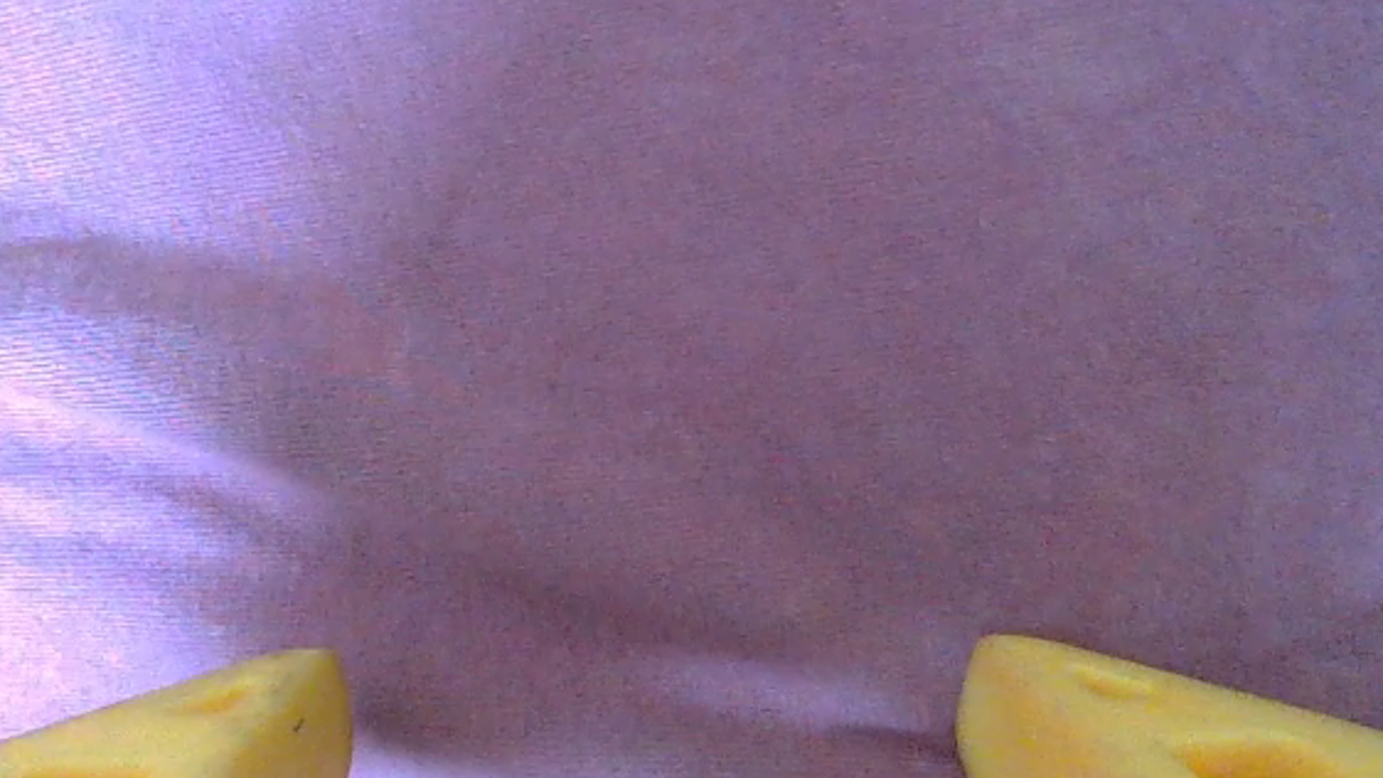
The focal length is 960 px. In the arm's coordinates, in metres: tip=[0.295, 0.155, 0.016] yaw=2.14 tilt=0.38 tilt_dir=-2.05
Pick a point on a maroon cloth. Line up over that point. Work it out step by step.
Maroon cloth: pixel (638, 240)
Where the gripper would land: (666, 679)
Gap right in the picture ≈ -0.002 m
Gap up in the picture ≈ 0.043 m
Picture right, in the arm's axes = (cos(yaw), sin(yaw)) = (cos(2.14), sin(2.14)) = (-0.539, 0.842)
Picture up, in the arm's axes = (-sin(yaw), cos(yaw)) = (-0.842, -0.539)
Move = gap right × picture right + gap up × picture up = -0.002 × (-0.539, 0.842) + 0.043 × (-0.842, -0.539) = (-0.035, -0.025) m
Goal = tip + move = (0.295, 0.155) + (-0.035, -0.025) = (0.260, 0.130) m
Length of the move = √((-0.035)² + (-0.025)²) = 0.043 m
Already lined up (within 0.02 m)? 0.043 ≥ 0.02, so no
